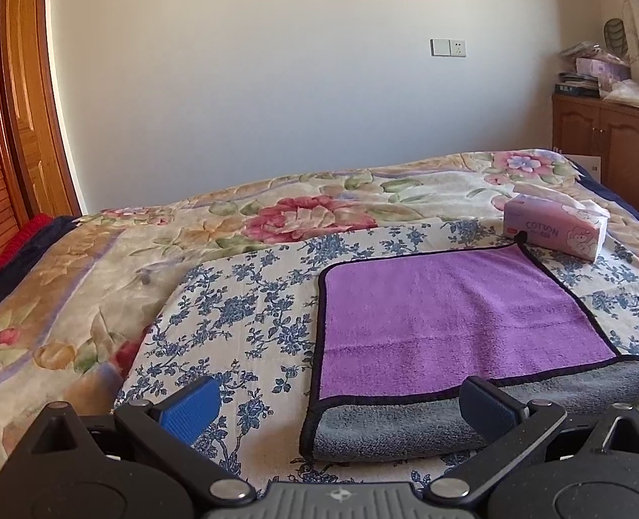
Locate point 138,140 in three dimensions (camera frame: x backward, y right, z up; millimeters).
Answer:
(-1641, -901, 606)

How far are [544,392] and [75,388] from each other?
490 mm

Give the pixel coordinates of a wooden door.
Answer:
(22, 96)

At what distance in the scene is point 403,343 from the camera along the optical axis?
0.331 meters

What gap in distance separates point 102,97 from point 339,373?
189.2cm

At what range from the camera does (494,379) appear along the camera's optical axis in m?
0.263

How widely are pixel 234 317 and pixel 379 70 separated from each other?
1508 millimetres

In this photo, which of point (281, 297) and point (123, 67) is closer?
point (281, 297)

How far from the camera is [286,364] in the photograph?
1.105 feet

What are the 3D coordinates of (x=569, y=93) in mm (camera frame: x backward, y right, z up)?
(-1413, 1215, 867)

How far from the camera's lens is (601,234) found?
0.413m

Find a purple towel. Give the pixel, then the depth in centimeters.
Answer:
(443,317), 36.1 centimeters

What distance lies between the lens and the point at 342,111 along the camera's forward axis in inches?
64.28

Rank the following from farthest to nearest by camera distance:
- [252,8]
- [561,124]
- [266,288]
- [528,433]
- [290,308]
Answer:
[561,124]
[252,8]
[266,288]
[290,308]
[528,433]

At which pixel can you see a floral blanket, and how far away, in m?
(87, 267), 0.626 m

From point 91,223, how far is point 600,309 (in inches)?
41.10

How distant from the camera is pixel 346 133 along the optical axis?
1.676 m

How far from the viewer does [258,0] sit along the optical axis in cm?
138.7

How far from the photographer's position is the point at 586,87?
4.228ft

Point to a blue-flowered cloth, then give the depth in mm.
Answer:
(248,317), 423 mm

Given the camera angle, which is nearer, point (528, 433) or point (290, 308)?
point (528, 433)

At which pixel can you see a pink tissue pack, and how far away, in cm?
[556, 229], 45.6 cm
